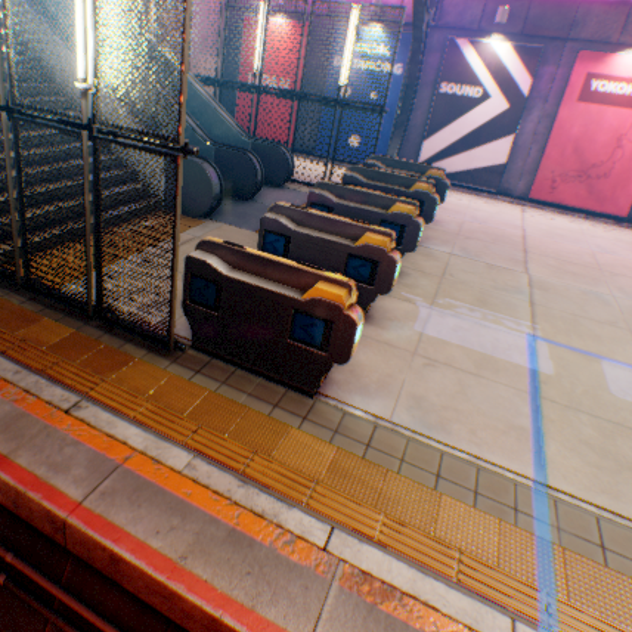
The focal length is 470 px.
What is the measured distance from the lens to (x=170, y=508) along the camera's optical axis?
13.2 feet

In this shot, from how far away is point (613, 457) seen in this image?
5.63 m

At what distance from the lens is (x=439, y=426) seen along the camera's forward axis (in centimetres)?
551

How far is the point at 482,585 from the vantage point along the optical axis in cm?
405

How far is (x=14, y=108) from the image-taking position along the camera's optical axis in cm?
495

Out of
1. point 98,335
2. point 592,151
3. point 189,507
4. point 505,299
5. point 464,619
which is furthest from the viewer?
point 592,151

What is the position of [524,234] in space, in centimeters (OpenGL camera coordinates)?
(532, 220, -1267)

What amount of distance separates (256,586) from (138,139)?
4.27m

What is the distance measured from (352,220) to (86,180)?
3618 millimetres

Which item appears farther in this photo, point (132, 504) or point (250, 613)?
point (132, 504)

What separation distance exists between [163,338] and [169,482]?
1.94m

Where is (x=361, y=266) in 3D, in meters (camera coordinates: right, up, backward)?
(0.61, 0.74, -6.83)

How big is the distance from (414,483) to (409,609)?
1146mm

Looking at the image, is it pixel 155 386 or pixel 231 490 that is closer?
pixel 231 490

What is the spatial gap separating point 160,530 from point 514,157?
1501 centimetres

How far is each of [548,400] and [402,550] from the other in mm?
3163

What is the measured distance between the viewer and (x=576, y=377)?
692cm

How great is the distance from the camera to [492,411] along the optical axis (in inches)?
233

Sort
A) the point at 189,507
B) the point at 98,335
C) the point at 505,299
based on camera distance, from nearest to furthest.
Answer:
the point at 189,507, the point at 98,335, the point at 505,299

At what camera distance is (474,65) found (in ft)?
46.3

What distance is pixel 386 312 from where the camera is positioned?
7.59 m

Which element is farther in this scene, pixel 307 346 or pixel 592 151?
pixel 592 151

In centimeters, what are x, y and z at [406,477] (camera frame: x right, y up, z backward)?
(82, -148, -482)
